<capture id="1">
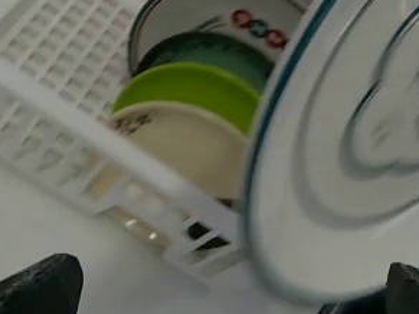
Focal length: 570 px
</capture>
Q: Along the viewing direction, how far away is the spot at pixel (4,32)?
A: 52.8 cm, roughly.
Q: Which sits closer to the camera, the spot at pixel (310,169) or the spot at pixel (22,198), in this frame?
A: Going with the spot at pixel (310,169).
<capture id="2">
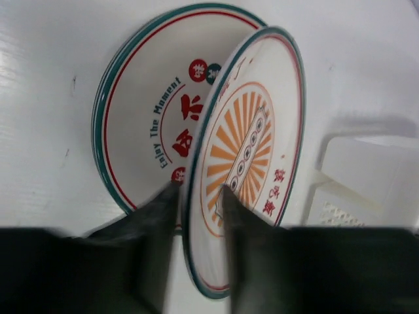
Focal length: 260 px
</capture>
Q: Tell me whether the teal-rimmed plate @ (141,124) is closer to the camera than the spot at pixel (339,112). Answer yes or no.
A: Yes
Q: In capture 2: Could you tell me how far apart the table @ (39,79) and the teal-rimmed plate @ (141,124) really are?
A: ~7.2 cm
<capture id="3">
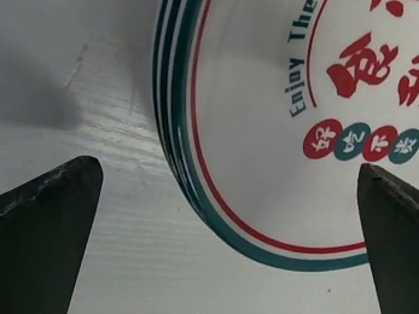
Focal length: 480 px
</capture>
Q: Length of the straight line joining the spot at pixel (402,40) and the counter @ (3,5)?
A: 13.4 cm
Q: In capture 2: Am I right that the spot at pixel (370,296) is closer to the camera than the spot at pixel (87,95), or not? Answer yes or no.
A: Yes
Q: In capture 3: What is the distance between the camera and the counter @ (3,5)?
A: Close to 13.0 cm.
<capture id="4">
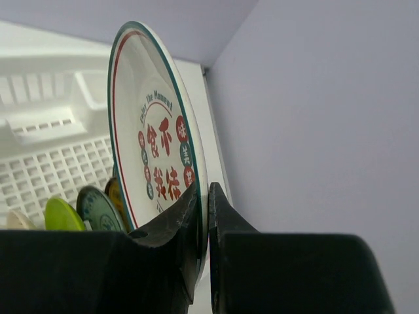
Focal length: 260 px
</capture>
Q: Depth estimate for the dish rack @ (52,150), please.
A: The depth is 46.5 cm.
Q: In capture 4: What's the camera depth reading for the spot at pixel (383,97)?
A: 38.4 cm from the camera.
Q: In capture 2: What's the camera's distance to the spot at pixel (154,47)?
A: Depth: 18.1 cm.
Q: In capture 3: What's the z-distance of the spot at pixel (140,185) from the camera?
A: The depth is 18.5 cm.
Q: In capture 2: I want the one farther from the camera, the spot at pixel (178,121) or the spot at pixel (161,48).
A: I think the spot at pixel (178,121).
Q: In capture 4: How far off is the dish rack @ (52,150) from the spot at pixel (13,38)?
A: That's roughly 26.6 cm.
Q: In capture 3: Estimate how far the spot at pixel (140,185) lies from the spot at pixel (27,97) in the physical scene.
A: My estimate is 5.6 cm.
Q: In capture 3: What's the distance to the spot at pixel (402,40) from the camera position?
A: 16.9 cm.
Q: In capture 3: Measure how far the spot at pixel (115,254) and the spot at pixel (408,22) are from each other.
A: Around 14.6 cm, point to point.
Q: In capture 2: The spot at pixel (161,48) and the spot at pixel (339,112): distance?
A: 28.9 cm or so.
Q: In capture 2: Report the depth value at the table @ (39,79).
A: Looks like 17.1 cm.
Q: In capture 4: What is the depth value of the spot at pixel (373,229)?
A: Depth: 39.3 cm.
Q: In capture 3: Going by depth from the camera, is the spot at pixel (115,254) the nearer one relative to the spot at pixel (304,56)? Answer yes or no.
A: No
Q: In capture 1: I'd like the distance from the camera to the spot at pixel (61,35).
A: 56.4 cm or so.
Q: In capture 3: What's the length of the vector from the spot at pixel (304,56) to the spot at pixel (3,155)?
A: Roughly 10.3 cm.
